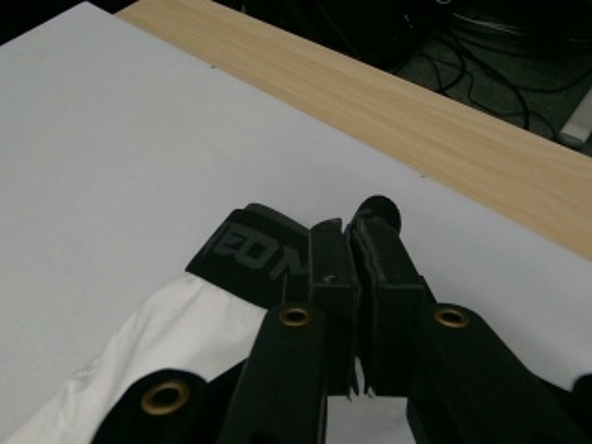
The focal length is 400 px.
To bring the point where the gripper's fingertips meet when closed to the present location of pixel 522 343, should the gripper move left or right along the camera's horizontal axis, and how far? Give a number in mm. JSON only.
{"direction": "right", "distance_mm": 95}

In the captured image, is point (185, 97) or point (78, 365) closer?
point (78, 365)

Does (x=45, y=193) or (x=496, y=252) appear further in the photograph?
(x=45, y=193)

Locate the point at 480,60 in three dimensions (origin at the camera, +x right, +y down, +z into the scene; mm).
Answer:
(631, -555, 1350)

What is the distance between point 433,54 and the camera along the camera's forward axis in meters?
1.40

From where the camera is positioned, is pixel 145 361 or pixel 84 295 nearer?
pixel 145 361

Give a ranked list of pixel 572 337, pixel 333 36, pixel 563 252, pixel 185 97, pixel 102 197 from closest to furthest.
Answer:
pixel 572 337 → pixel 563 252 → pixel 102 197 → pixel 185 97 → pixel 333 36

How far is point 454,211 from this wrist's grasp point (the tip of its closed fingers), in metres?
0.15

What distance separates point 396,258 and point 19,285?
0.24 m

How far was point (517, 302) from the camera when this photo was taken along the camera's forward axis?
19.8 cm

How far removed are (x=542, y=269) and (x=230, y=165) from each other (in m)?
0.20

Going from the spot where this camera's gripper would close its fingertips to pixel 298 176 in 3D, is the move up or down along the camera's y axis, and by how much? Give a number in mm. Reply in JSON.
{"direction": "up", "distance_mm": 36}

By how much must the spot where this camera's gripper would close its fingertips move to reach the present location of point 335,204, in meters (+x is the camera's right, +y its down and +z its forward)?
(0.012, -0.017, 0.133)

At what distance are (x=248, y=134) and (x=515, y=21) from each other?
145.1 cm

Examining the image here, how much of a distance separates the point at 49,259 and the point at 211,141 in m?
0.13

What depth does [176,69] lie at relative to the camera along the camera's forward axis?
34.4 centimetres

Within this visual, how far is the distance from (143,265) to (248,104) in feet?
0.48

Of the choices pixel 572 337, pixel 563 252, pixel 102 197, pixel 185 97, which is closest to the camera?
pixel 572 337

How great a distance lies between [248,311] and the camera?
0.675 feet

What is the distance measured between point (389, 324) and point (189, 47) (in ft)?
1.30

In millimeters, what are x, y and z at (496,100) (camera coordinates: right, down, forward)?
(629, -380, 1234)

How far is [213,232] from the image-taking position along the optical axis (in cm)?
23.9

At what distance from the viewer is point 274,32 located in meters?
0.40

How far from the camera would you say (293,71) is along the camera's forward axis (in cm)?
36.1

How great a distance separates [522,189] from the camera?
0.858 ft

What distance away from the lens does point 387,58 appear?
1.33 m

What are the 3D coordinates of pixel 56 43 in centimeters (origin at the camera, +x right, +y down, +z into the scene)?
(-23.0, -17.2, 39.1)
